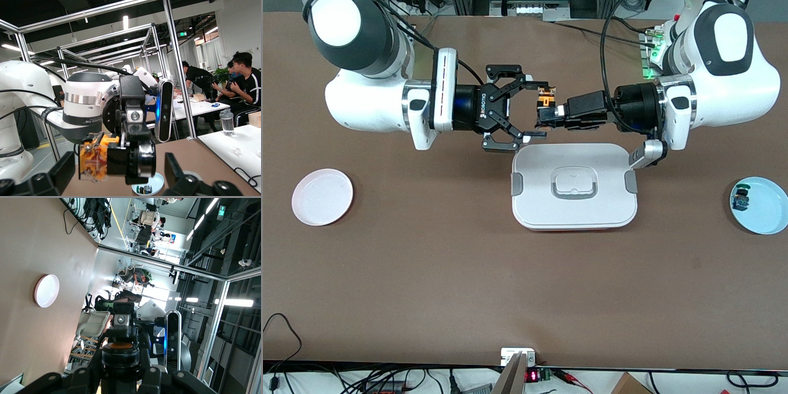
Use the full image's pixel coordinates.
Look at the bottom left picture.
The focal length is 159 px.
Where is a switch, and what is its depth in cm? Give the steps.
Pixel: (121, 346)
Edge pixels: (108, 346), (132, 345)
Span in the image = √((132 − 108)² + (346 − 345)²) = 24 px
Physical span ≈ 2.5 cm
Distance from the camera = focal length × physical span ÷ span in the image = 159 × 2.5 ÷ 24 = 16.6 cm
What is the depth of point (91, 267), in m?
1.38
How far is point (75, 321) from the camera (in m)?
1.34
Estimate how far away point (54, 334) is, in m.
1.06
